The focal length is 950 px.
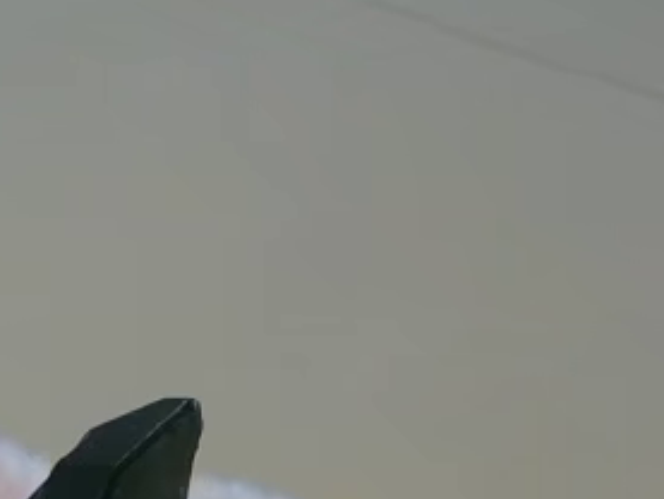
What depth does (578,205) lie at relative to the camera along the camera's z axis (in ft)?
1.057

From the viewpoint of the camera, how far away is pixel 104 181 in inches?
12.71

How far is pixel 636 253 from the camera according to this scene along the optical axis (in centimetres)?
30.0

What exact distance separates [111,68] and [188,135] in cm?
6.6

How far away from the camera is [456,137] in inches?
14.10

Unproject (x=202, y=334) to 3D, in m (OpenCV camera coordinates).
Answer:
(-0.035, 0.024, 0.259)

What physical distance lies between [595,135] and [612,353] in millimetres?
129

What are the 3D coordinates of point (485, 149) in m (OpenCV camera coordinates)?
(0.056, -0.035, 0.352)

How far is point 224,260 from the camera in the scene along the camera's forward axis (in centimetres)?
28.8

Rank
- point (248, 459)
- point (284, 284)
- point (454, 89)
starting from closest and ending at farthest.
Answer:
point (248, 459), point (284, 284), point (454, 89)

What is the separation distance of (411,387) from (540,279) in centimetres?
6.5

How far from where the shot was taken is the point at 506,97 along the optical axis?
0.389 meters

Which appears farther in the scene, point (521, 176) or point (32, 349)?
point (521, 176)

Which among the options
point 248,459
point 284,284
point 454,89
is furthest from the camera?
point 454,89

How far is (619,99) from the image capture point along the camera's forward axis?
39.1cm

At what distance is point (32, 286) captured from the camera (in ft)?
0.899

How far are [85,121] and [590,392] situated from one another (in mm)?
211

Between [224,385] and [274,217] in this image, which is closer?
[224,385]

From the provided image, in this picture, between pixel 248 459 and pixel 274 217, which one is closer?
pixel 248 459

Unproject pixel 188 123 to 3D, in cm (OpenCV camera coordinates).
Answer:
(-5.3, -4.5, 35.8)

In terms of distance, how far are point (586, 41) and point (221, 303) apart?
0.818ft

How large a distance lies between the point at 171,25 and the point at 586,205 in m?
0.211

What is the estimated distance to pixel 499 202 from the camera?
12.66 inches
